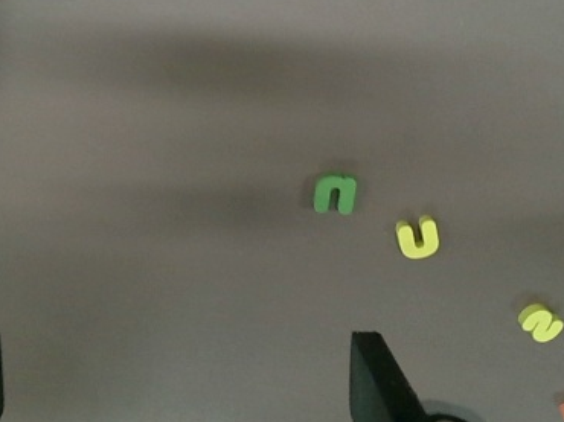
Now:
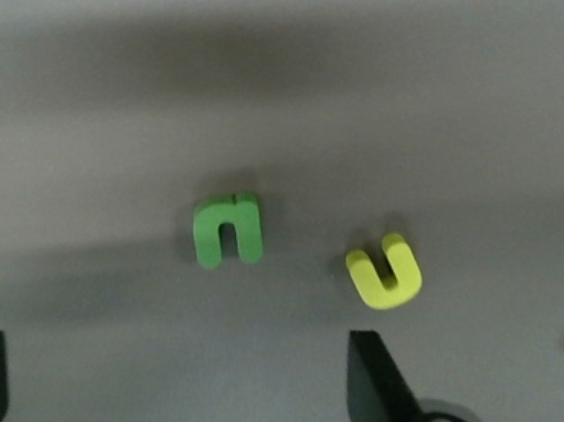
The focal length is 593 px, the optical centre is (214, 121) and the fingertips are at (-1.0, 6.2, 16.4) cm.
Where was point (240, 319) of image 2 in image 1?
[327, 247]
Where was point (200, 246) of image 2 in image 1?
[317, 199]
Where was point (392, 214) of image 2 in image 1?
[429, 203]
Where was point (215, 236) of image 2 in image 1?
[327, 195]
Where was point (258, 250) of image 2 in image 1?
[350, 207]
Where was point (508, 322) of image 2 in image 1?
[483, 284]
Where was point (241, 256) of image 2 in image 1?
[339, 209]
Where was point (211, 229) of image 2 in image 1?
[326, 191]
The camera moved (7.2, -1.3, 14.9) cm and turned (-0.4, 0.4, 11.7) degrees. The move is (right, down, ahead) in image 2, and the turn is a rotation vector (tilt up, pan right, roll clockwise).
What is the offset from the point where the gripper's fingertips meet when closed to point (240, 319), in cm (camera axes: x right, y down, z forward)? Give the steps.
Match in image 1: (327, 247)
Lens distortion: small
With the camera's turn undone = (327, 247) rotated by (0.4, -0.4, -11.7) degrees = (345, 218)
Disparity in x = 345 − 240 = 105 px
Pixels from centre = 345 − 214 = 131 px
Depth = (focal length × move right − pixels from centre × move ahead) / disparity = (593 × 7.2 − 131 × 14.9) / 105 = (4269.6 − 1951.9) / 105 = 2317.7 / 105 = 22.1 cm
Right of the camera = (x − centre x) × depth / focal length = (240 − 214) × 22.1 / 593 = 1.0 cm
Down from the camera = (y − centre y) × depth / focal length = (319 − 121) × 22.1 / 593 = 7.4 cm
Offset = (right, down, depth) − fingertips = (1.0, 7.4, 22.1) − (-1.0, 6.2, 16.4) = (2.0, 1.2, 5.7) cm
Between the fingers? no
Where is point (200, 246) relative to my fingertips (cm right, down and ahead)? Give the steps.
Match in image 1: (317, 199)
Lens distortion: small
With the camera's turn undone = (317, 199) rotated by (0.4, -0.4, -11.7) degrees = (326, 173)
Disparity in x = 326 − 200 = 126 px
Pixels from centre = 326 − 214 = 112 px
Depth = (focal length × move right − pixels from centre × move ahead) / disparity = (593 × 7.2 − 112 × 14.9) / 126 = (4269.6 − 1668.8) / 126 = 2600.8 / 126 = 20.6 cm
Right of the camera = (x − centre x) × depth / focal length = (200 − 214) × 20.6 / 593 = -0.5 cm
Down from the camera = (y − centre y) × depth / focal length = (246 − 121) × 20.6 / 593 = 4.3 cm
Offset = (right, down, depth) − fingertips = (-0.5, 4.3, 20.6) − (-1.0, 6.2, 16.4) = (0.5, -1.9, 4.2) cm
Between the fingers? no
